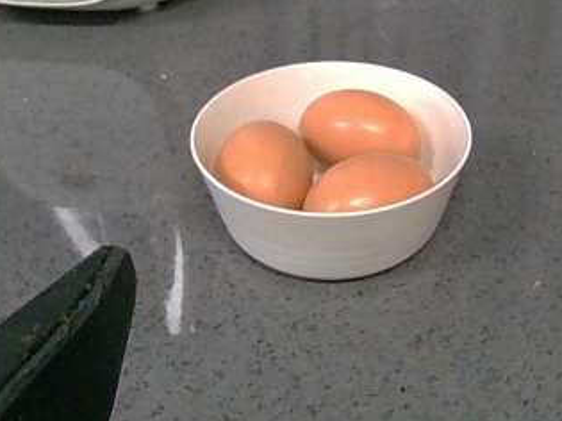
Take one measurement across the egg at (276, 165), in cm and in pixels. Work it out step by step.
Real span ≈ 4.1 cm
Edge pixels: (223, 144), (311, 179)
Apparent span = √((311 - 223)² + (179 - 144)²) = 95 px
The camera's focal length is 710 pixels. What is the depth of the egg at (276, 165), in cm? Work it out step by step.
Depth = focal length · real span / apparent span = 710 · 4.1 / 95 = 30.6 cm
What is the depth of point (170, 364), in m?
0.25
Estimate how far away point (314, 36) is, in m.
0.49
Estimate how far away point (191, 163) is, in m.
0.36
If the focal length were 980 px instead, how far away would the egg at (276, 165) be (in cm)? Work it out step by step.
Depth = focal length · real span / apparent span = 980 · 4.1 / 95 = 42.3 cm
